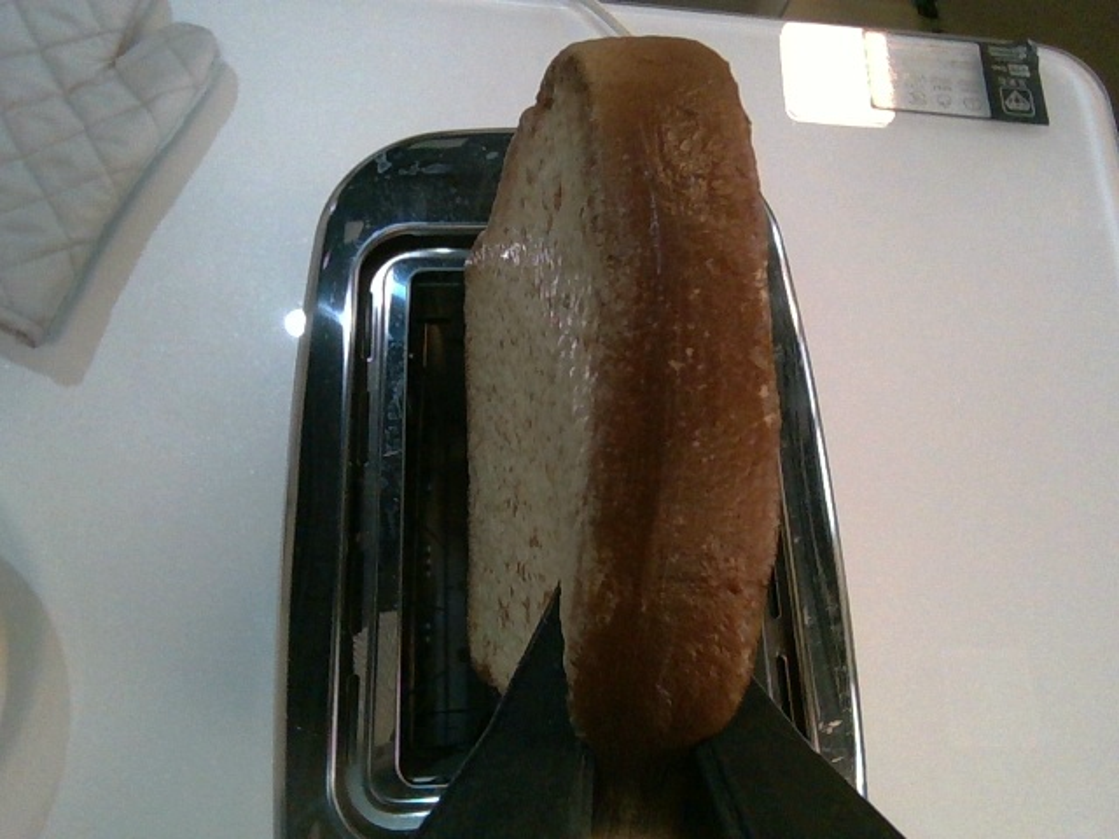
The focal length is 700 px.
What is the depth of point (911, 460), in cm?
41.9
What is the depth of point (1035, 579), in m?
0.403
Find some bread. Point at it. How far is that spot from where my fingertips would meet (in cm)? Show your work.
Where the fingertips would meet: pixel (614, 584), depth ≈ 10.0 cm
Bread: pixel (623, 388), depth ≈ 6.5 cm
Forward = object depth - fingertip depth = 6.5 - 10.0 = -3.5 cm
Right of the fingertips ≈ -0.2 cm
Down from the fingertips ≈ -2.6 cm
Distance = √(forward² + right² + down²) = √((-3.5)² + (-0.2)² + (-2.6)²) = 4.4 cm
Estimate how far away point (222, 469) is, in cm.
37.8
